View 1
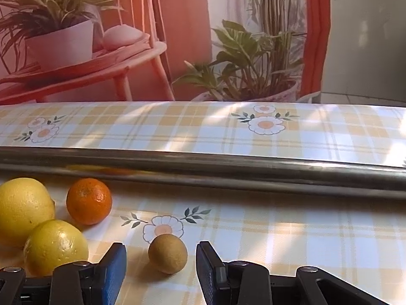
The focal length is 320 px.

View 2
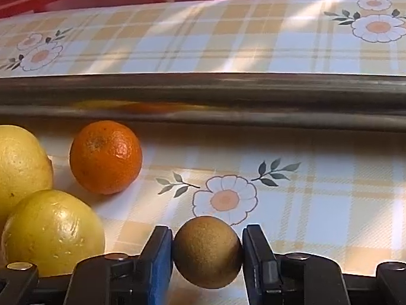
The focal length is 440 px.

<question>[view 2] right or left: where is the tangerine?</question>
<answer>left</answer>
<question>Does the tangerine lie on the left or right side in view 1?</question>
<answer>left</answer>
